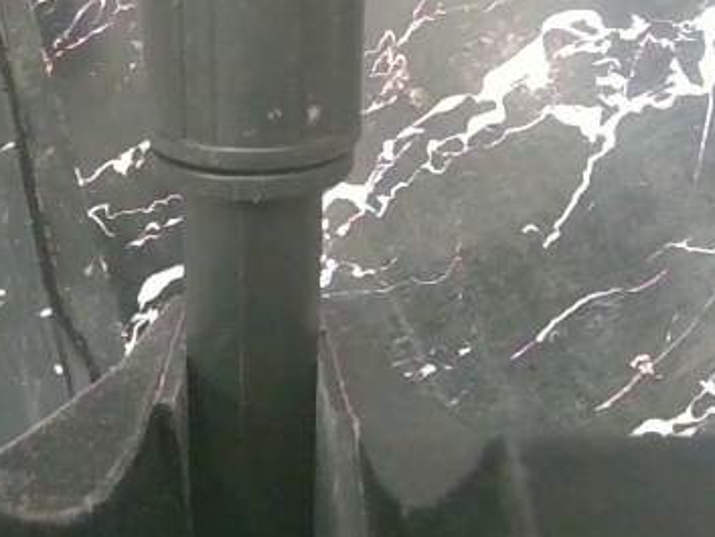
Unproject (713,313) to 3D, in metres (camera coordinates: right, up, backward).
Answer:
(0.105, -0.013, -0.274)

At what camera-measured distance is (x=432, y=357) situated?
299 mm

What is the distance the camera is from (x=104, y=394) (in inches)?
3.81

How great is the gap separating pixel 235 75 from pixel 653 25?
0.260 meters

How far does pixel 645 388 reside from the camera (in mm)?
274

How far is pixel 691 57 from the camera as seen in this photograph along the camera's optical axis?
30.3cm

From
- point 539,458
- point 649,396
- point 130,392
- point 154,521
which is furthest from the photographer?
point 649,396

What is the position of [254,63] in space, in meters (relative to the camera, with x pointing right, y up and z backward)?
(-0.011, 0.021, -0.087)

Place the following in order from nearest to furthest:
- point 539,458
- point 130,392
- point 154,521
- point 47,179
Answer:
1. point 539,458
2. point 154,521
3. point 130,392
4. point 47,179

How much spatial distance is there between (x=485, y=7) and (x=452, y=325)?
12.6 centimetres

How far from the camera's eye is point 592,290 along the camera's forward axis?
0.946 feet

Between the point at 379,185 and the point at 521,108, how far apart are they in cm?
5.8

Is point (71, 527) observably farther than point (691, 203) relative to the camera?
No

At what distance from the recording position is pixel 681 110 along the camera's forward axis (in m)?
0.298

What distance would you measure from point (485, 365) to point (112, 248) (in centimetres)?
16.5

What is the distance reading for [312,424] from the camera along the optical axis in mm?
111

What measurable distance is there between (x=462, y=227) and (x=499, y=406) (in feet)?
0.205

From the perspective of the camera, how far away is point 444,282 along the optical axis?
1.005 ft

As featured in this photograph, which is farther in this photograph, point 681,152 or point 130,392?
point 681,152

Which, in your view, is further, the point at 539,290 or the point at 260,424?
the point at 539,290

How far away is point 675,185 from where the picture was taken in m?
0.290

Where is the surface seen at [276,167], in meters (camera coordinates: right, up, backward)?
(-0.009, 0.011, -0.092)

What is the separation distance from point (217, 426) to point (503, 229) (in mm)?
210
